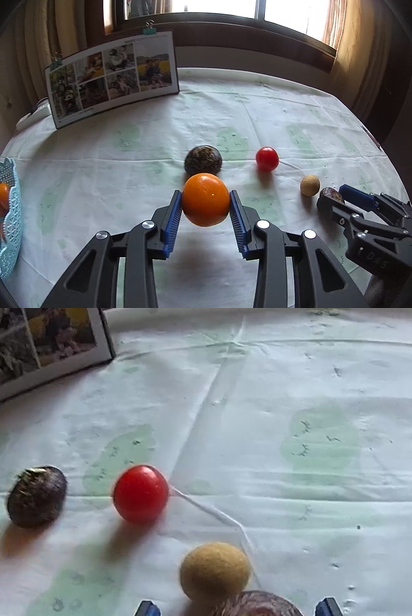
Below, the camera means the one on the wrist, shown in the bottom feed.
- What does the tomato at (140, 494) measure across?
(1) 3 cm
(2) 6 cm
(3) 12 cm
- (1)
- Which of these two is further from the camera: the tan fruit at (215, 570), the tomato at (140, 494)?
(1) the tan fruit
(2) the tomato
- (2)
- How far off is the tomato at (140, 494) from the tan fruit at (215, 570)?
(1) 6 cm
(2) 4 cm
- (1)
